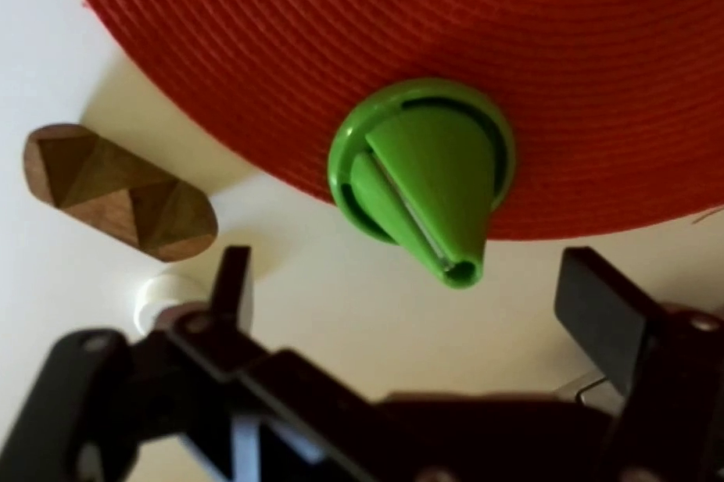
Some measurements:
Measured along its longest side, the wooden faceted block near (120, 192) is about 7.4 cm.
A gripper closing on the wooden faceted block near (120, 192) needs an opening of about 3.2 cm.
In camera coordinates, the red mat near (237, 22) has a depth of 19.8 cm.
